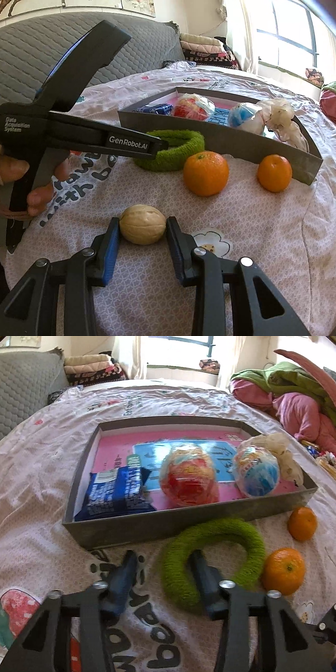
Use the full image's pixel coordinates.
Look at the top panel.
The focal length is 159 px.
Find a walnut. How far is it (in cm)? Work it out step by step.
Pixel: (142, 228)
Endpoints: (119, 224), (166, 224)
Size in pixels = 166 − 119 = 47 px
Actual size ≈ 3.2 cm
Depth = focal length × actual size / size in pixels = 159 × 3.2 / 47 = 10.8 cm
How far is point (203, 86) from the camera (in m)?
0.451
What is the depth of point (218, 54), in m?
1.225
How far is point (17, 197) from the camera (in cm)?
9.9
